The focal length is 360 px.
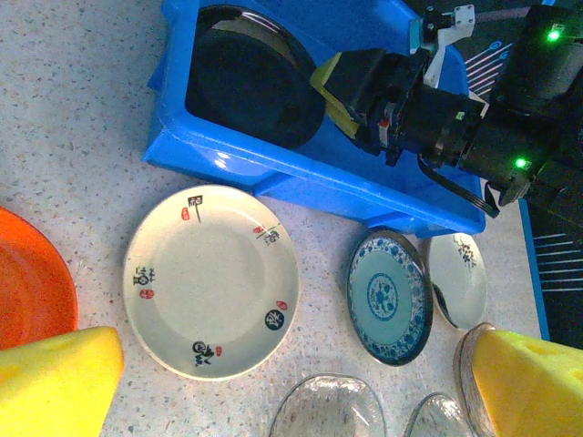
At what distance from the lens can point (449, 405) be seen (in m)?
0.446

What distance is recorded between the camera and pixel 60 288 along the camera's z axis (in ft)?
0.702

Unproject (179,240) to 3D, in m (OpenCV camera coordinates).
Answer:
(-0.088, 0.018, 0.279)

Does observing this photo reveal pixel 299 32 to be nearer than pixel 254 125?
No

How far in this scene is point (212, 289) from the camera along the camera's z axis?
0.289 m

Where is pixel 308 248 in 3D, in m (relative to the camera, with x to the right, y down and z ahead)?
(0.017, 0.031, 0.360)

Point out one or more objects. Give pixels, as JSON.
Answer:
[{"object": "blue bin", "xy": [274, 174]}]

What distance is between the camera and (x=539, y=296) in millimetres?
703

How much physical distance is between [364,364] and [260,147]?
0.877 ft

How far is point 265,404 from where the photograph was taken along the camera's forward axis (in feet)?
0.975

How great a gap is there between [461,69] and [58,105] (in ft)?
1.466

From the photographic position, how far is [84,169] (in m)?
0.252

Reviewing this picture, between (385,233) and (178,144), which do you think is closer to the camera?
(178,144)

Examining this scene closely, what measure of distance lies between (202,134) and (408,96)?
0.550ft

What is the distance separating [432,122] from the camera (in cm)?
28.5

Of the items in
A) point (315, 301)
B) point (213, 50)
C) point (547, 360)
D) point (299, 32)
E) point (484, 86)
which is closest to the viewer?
point (547, 360)

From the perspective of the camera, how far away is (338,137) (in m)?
0.415

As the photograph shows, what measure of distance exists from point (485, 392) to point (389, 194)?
22.1cm
